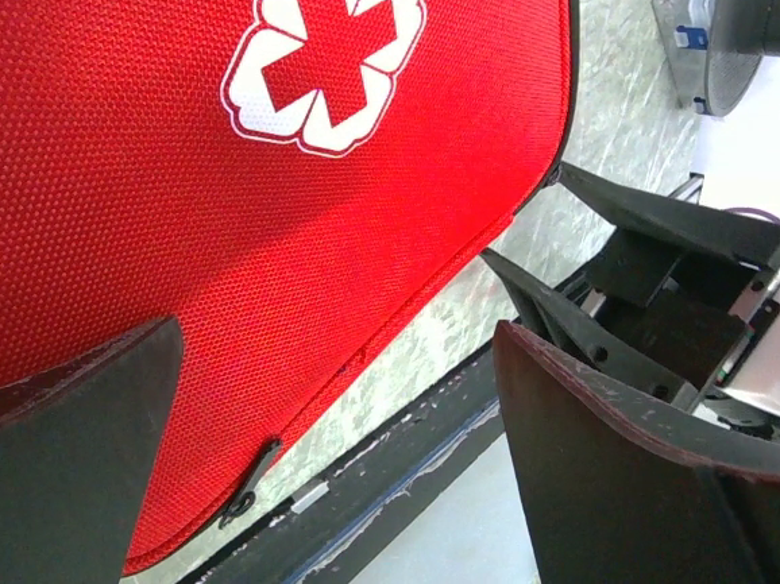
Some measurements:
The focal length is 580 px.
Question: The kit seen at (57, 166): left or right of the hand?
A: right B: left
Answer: B

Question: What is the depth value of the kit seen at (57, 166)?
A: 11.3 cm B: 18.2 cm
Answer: A

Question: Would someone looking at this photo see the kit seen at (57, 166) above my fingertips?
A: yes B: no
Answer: A

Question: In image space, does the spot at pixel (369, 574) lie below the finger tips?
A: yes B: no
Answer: A

